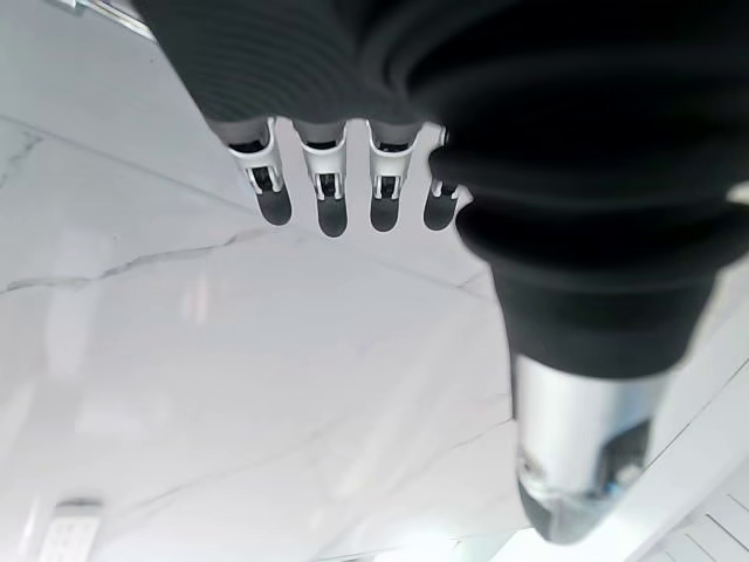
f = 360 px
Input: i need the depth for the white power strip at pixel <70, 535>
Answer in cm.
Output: about 57.1 centimeters
